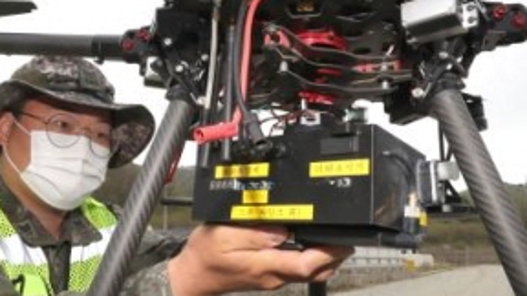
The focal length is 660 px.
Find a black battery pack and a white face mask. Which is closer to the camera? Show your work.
Black battery pack: at (319, 187), depth ≈ 61.0 cm
White face mask: at (61, 170), depth ≈ 108.6 cm
Comparison: 61.0 < 108.6
Answer: black battery pack
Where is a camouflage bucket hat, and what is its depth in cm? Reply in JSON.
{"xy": [63, 92], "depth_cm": 109.9}
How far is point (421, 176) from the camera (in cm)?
66.8
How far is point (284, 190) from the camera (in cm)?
62.1
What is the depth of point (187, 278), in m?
0.668
